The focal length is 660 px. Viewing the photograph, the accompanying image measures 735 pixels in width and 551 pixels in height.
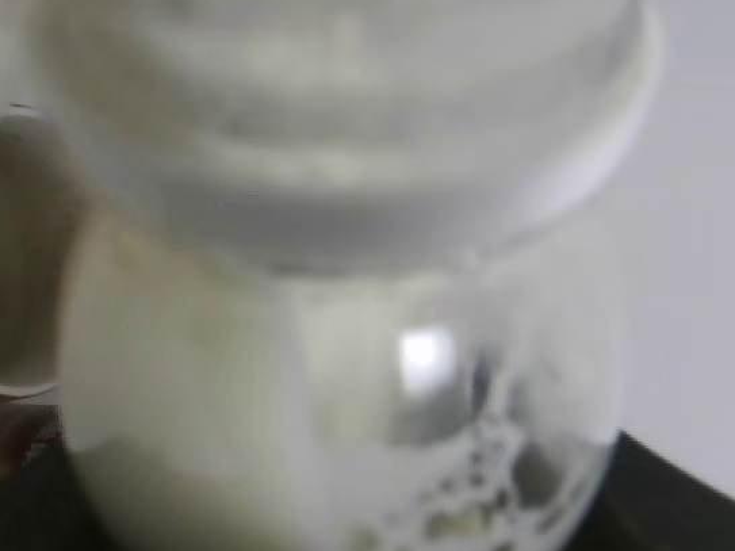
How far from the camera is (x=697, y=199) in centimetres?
37.1

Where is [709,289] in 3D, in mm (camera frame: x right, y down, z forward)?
(182, 7, 362)

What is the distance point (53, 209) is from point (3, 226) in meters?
0.02

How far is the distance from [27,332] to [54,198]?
0.04m

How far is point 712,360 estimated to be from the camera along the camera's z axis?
0.35m

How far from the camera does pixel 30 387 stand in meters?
0.17

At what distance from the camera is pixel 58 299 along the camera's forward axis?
0.21 metres

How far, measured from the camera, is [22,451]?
0.738 feet

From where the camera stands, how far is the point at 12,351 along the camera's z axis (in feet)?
0.63

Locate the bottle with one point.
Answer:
(345, 356)

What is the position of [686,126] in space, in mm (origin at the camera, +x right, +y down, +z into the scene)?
(179, -84, 378)

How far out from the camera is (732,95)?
37.6 cm

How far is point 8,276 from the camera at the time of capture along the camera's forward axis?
21.2 cm
